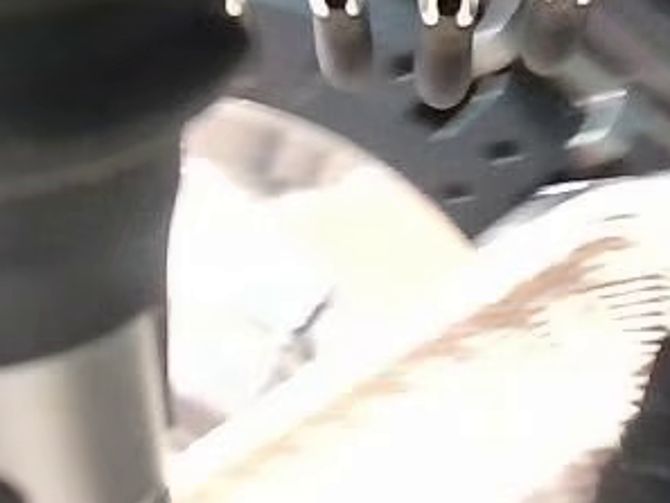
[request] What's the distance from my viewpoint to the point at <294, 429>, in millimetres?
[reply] 291 mm
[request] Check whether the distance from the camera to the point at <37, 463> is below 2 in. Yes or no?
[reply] No
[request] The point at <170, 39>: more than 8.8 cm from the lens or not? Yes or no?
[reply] No
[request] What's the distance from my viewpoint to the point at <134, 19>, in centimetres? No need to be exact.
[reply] 6 cm
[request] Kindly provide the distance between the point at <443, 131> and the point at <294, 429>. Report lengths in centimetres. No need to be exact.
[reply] 13 cm
